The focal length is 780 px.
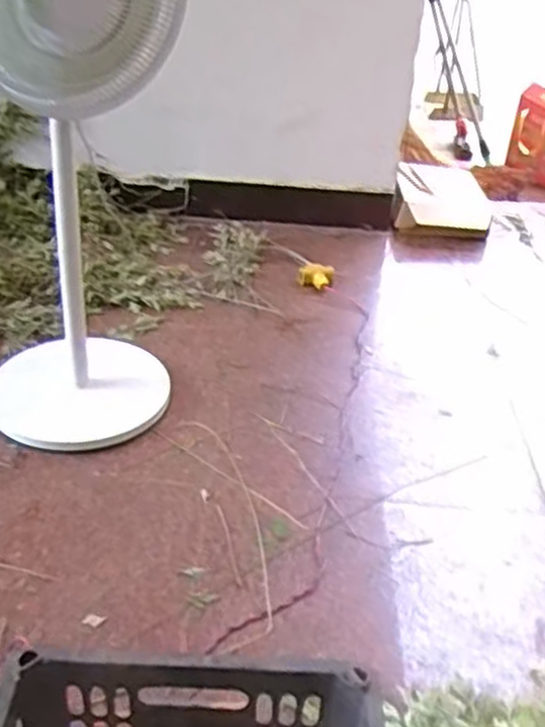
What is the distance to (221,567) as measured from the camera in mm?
1151

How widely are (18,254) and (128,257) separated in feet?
0.856

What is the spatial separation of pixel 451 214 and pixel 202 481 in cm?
121.5

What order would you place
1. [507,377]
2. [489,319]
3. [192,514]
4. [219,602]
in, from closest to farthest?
[219,602]
[192,514]
[507,377]
[489,319]

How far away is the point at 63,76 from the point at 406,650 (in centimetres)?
97.2

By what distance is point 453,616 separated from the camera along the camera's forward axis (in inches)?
44.28

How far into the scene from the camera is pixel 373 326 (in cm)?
177.6

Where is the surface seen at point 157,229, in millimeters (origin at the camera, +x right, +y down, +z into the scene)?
(-310, -362, 2074)

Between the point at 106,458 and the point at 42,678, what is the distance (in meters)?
0.634

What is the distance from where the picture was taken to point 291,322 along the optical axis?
1772mm

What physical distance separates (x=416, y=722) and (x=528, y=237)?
65.17 inches

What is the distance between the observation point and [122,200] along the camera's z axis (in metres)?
2.129

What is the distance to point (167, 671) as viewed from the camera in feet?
2.341

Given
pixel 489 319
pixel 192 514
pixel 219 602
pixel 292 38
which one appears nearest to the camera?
pixel 219 602

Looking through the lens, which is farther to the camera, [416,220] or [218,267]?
[416,220]

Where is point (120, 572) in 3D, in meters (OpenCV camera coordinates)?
(-0.221, 0.304, 1.128)

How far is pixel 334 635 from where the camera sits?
108.0cm

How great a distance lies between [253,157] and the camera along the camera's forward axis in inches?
86.56

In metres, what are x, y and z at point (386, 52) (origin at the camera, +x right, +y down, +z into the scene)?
(0.302, -0.825, 2.057)

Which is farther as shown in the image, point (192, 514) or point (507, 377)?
point (507, 377)

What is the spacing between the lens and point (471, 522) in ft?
4.184

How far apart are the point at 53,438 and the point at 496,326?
1.021 meters

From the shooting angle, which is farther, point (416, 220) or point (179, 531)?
point (416, 220)
